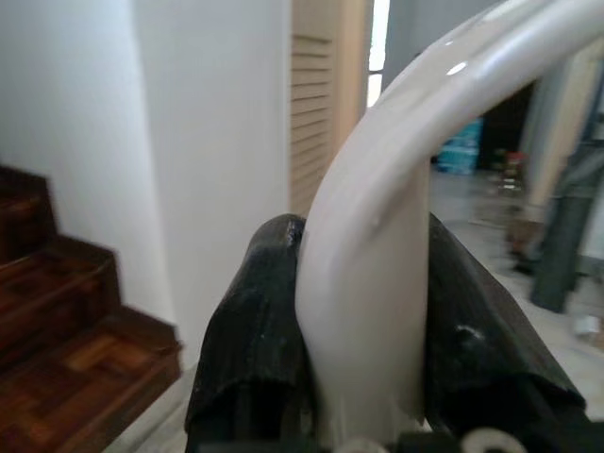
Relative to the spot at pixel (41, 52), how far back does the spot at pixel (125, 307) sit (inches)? 6.1 inches
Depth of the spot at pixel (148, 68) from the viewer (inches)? 29.7 inches
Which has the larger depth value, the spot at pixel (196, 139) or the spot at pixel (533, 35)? The spot at pixel (196, 139)
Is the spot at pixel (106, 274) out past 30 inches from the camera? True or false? True
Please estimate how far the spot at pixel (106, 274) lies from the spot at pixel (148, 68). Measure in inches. 20.1 inches
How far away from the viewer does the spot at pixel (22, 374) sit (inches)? 33.2 inches
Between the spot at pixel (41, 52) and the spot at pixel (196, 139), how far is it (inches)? 14.5 inches
